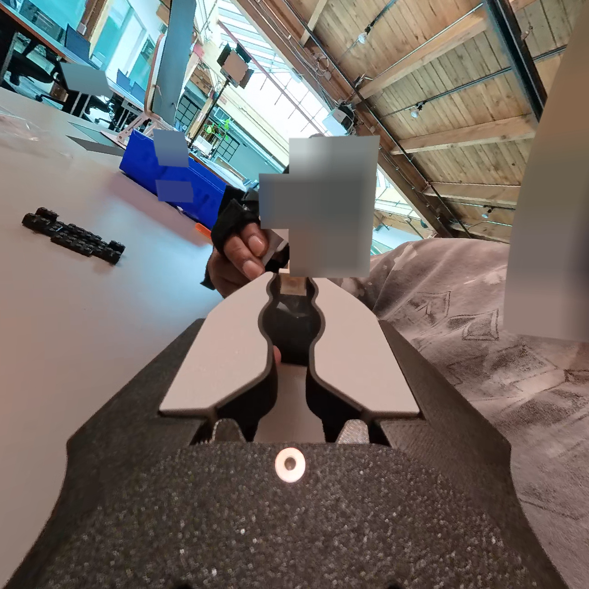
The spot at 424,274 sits 35.3 cm from the camera.
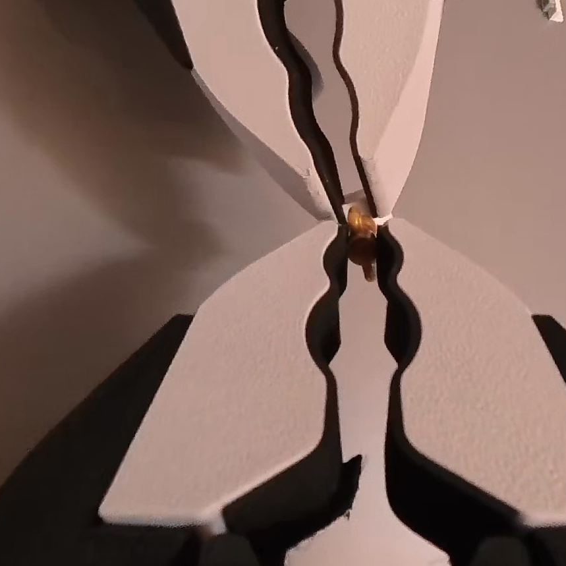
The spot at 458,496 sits 6.5 cm from the camera.
